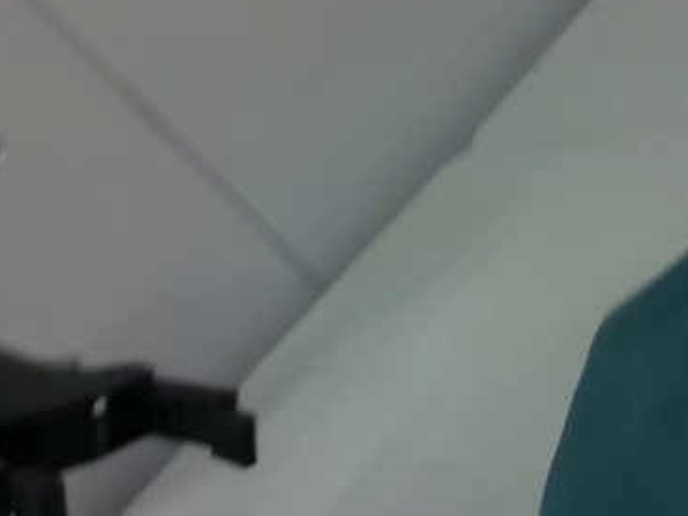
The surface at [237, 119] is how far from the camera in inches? 36.5 in.
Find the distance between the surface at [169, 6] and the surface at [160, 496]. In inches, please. 14.8 in.
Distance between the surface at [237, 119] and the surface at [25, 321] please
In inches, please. 8.9 in.
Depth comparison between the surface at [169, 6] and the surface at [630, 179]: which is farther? The surface at [169, 6].
